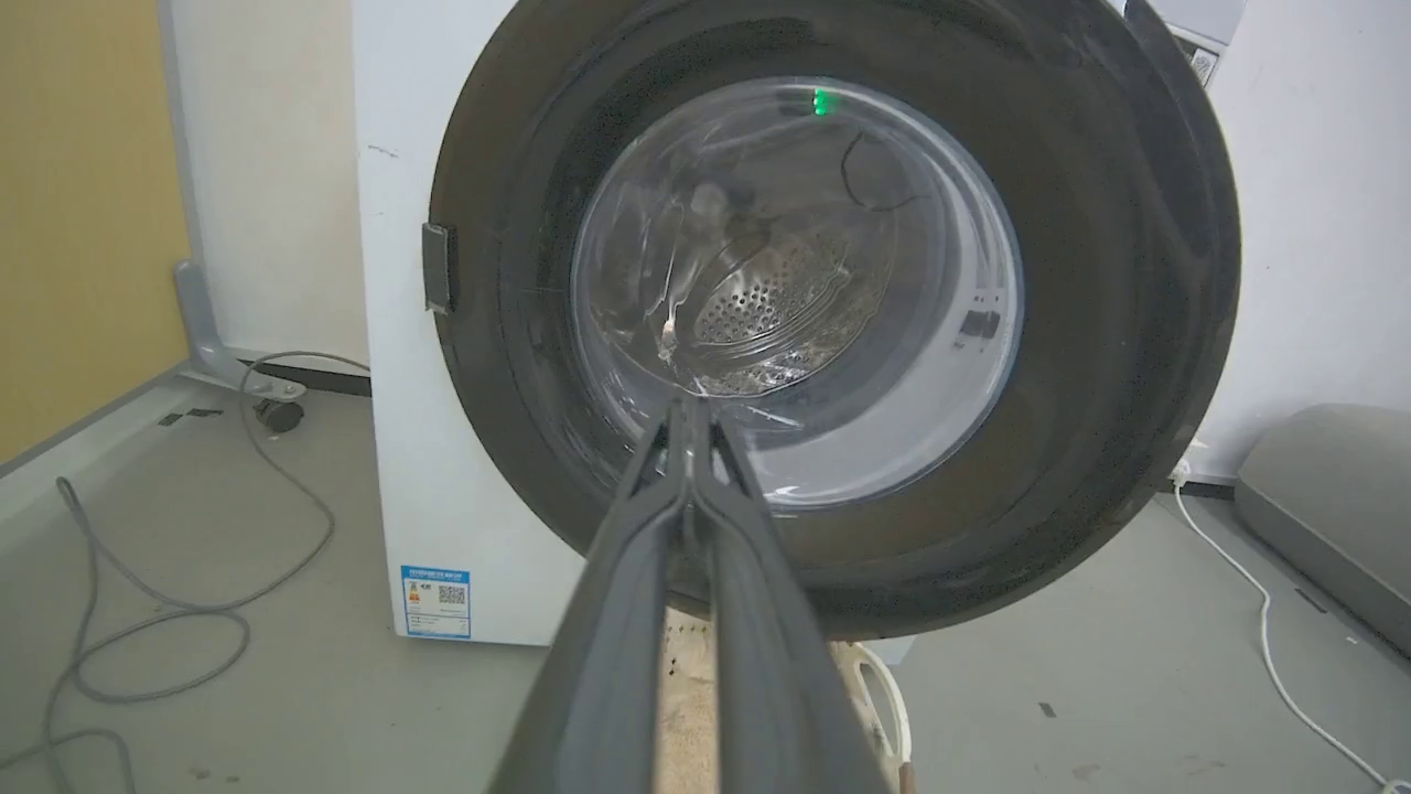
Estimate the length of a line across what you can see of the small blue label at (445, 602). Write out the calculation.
Physical size ≈ 7.1 cm
Edges: (404, 602), (469, 602)
Apparent size = 469 − 404 = 65 px
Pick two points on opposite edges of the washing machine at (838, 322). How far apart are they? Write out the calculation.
Physical size ≈ 57.0 cm
Edges: (368, 322), (1231, 322)
Apparent size = 1231 − 368 = 863 px
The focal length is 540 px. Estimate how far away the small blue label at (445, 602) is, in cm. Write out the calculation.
Depth = focal length × physical size ÷ apparent size = 540 × 7.1 ÷ 65 = 59.0 cm
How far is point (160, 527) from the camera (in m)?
0.711
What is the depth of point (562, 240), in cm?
41.0
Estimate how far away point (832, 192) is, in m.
0.443
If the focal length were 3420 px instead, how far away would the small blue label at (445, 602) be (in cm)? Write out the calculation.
Depth = focal length × physical size ÷ apparent size = 3420 × 7.1 ÷ 65 = 373.6 cm
